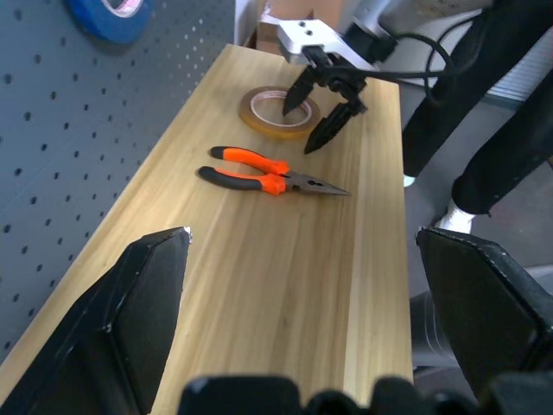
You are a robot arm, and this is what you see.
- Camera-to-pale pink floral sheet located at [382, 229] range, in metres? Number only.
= Not visible
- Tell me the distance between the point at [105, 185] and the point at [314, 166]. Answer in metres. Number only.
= 0.222
